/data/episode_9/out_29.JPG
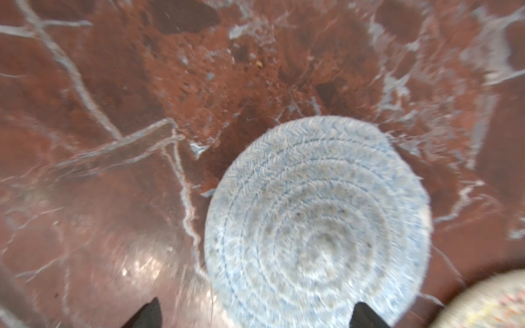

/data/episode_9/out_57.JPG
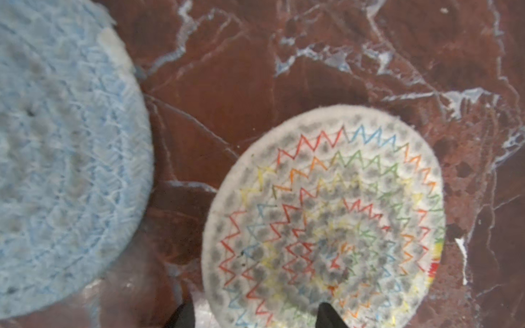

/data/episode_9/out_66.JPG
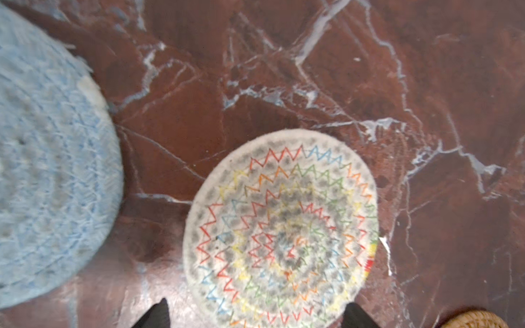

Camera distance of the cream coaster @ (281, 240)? About 11.8 centimetres.
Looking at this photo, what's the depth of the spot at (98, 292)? About 10.3 centimetres.
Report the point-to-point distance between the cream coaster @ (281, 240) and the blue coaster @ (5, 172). About 11.2 centimetres.
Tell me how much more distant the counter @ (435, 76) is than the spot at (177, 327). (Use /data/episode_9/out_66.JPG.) About 2.4 centimetres.
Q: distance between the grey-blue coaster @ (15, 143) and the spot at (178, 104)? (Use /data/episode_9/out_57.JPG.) About 4.6 centimetres.
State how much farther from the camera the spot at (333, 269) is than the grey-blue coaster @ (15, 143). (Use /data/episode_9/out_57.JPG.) About 2.9 centimetres.
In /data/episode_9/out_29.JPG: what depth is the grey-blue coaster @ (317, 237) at About 11.0 centimetres.
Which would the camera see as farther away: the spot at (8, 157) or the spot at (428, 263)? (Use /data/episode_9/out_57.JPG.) The spot at (428, 263).
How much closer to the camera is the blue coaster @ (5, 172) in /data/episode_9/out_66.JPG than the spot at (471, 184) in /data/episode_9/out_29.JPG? 3.3 centimetres.
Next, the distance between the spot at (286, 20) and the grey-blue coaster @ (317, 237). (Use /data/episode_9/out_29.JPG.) About 8.8 centimetres.
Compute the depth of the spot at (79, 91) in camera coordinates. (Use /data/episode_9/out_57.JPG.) About 7.0 centimetres.
